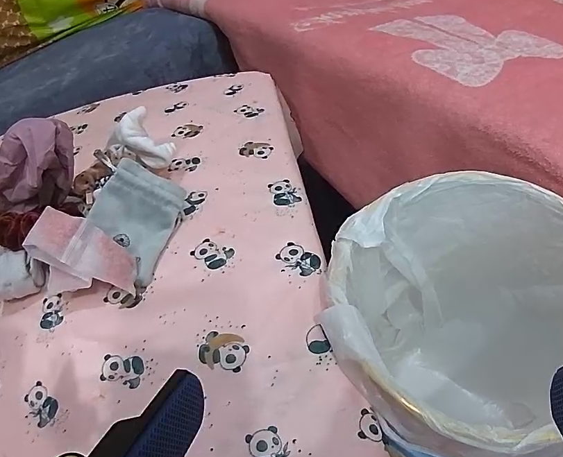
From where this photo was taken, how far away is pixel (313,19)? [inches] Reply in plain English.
From the viewpoint of this photo, pixel (313,19) is 23.9 inches away.
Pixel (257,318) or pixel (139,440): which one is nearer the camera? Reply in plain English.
Weighing pixel (257,318) against pixel (139,440) for camera distance, the nearer is pixel (139,440).
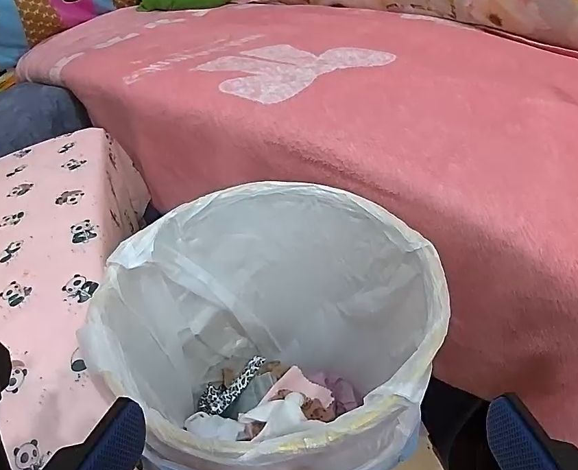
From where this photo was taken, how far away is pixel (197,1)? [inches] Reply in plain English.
From the viewpoint of this photo, pixel (197,1) is 45.5 inches away.
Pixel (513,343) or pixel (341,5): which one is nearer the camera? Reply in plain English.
Weighing pixel (513,343) against pixel (341,5) for camera distance, the nearer is pixel (513,343).
